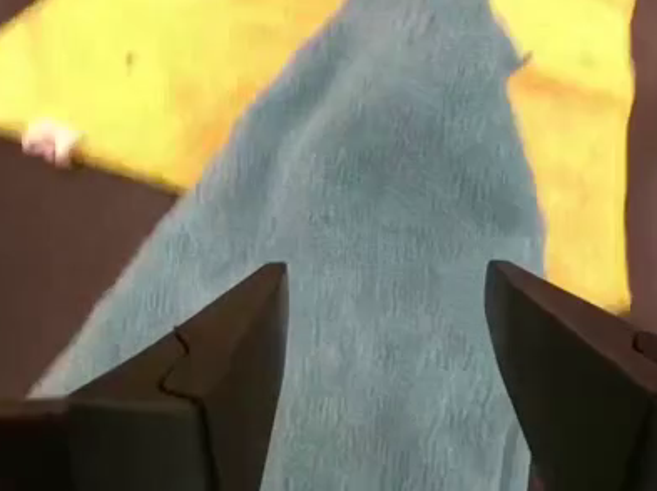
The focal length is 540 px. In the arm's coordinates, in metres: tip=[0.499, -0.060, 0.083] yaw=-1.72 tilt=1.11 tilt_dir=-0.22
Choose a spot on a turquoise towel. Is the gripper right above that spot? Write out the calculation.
Turquoise towel: pixel (363, 187)
Going straight down, the gripper lands at: (342, 422)
Gap right in the image ≈ 0.005 m
Gap up in the image ≈ 0.079 m
Image right, in the arm's axes = (cos(yaw), sin(yaw)) = (cos(-1.72), sin(-1.72)) = (-0.149, -0.989)
Image up, in the arm's axes = (-sin(yaw), cos(yaw)) = (0.989, -0.149)
Move = gap right * image right + gap up * image up = 0.005 * (-0.149, -0.989) + 0.079 * (0.989, -0.149) = (0.077, -0.017) m
Goal = tip + move = (0.499, -0.060) + (0.077, -0.017) = (0.576, -0.077) m
Distance to move = sqrt(0.077^2 + (-0.017)^2) = 0.079 m
Lined up (within 0.02 m)? 0.079 >= 0.02, so no
